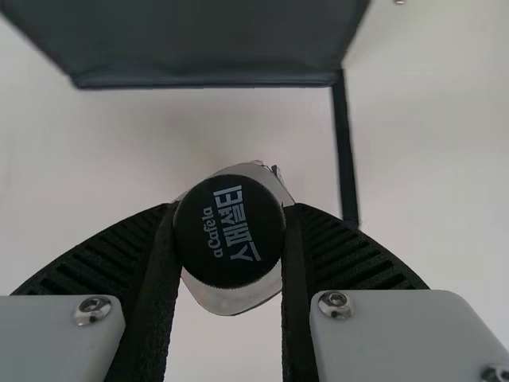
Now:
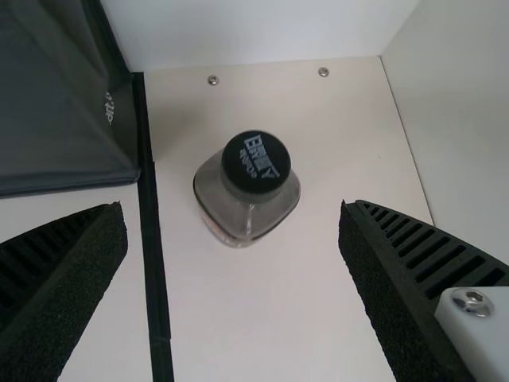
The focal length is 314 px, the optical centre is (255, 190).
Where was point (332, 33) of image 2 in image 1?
out of view
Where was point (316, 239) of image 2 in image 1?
[498, 161]
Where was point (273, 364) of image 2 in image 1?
[453, 266]
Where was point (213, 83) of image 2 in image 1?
[399, 3]
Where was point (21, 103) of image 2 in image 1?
out of view
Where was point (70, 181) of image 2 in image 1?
[276, 77]
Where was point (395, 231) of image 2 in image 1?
on the gripper
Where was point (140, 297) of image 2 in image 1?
[333, 188]
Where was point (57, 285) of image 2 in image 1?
on the gripper
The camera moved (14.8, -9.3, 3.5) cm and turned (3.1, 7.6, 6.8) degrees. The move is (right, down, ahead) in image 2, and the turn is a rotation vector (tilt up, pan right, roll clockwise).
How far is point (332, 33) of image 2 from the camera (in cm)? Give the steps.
In image 1: out of view, so can't triangulate
Depth ≈ 36.4 cm
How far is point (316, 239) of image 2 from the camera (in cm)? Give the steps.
In image 1: (498, 161)
Lens distortion: small
Corrected for the turn = (498, 161) rotated by (-3.1, -7.6, -6.8) degrees = (433, 156)
Disparity in x = 433 - 316 = 117 px
Pixels from centre = 433 - 255 = 178 px
Depth = (focal length * move right - pixels from centre * move ahead) / disparity = (314 * 14.8 - 178 * 3.5) / 117 = (4647.2 - 623) / 117 = 4024.2 / 117 = 34.4 cm
